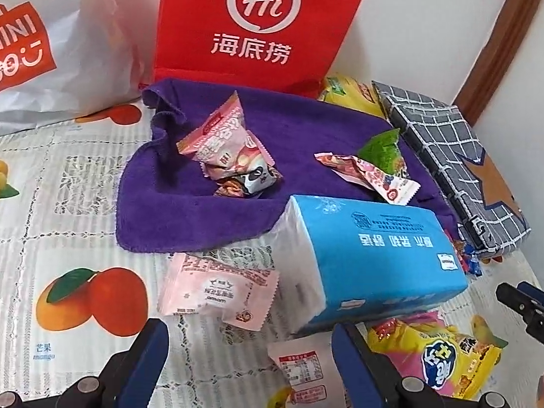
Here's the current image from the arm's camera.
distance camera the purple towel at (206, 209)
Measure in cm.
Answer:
21.4 centimeters
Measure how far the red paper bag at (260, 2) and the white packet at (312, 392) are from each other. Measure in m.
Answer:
0.375 meters
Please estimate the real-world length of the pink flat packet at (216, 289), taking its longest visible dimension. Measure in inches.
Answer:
3.0 inches
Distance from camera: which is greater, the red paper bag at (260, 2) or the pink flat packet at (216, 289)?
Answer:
the red paper bag
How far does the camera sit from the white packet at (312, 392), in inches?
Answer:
6.6 inches
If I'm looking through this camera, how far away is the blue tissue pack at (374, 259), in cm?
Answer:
19.3 centimeters
